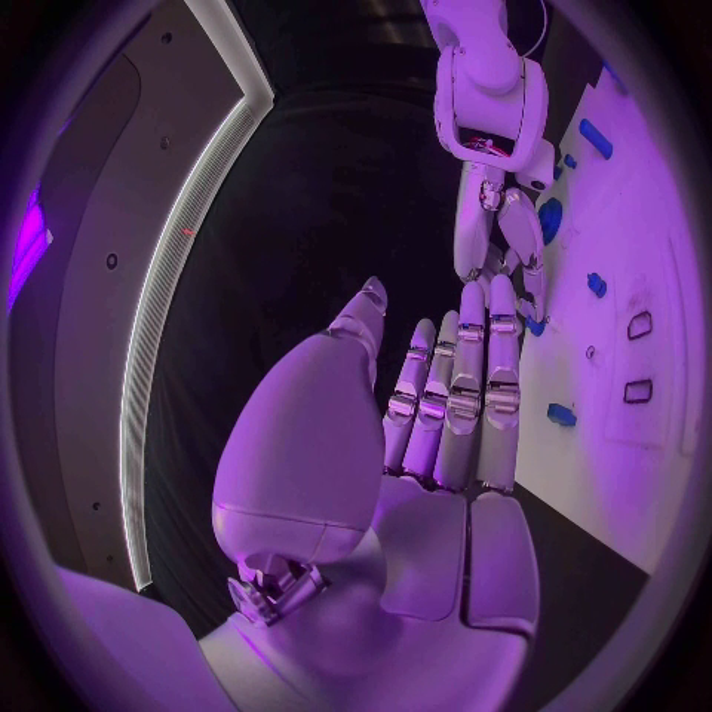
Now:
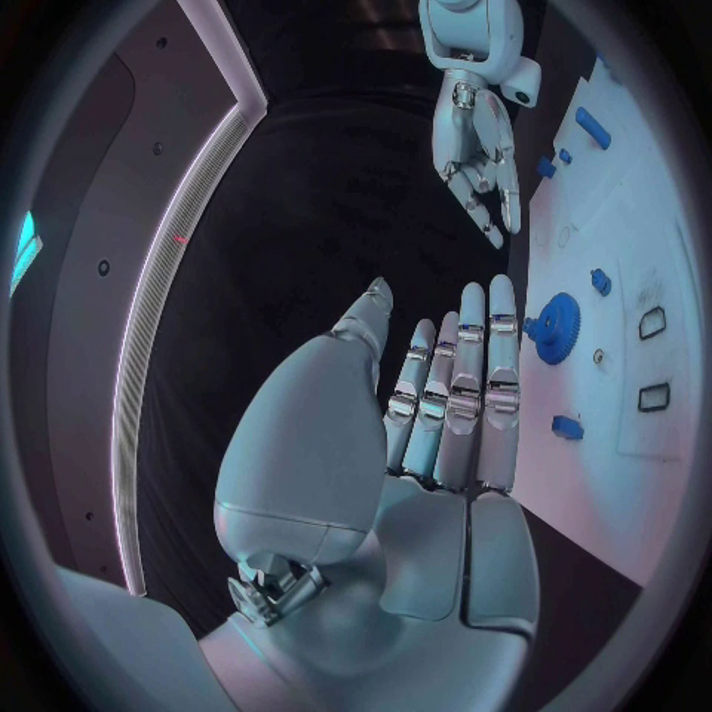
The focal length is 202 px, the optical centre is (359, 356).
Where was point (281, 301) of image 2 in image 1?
[289, 292]
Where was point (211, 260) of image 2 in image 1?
[218, 251]
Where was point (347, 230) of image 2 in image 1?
[355, 223]
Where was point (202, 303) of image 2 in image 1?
[210, 294]
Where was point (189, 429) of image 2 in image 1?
[196, 417]
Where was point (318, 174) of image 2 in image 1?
[325, 167]
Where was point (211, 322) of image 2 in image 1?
[219, 312]
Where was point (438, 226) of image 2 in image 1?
[444, 221]
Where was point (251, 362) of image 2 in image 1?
[259, 352]
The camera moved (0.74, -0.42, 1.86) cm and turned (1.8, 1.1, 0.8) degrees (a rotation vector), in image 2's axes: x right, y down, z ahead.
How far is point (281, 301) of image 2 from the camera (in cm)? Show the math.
Match in image 1: (289, 292)
Lens distortion: too large to triangulate
Depth by eye: about 73.1 cm
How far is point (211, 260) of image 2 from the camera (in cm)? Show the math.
Match in image 1: (218, 251)
Lens distortion: too large to triangulate
Depth by eye: about 85.0 cm
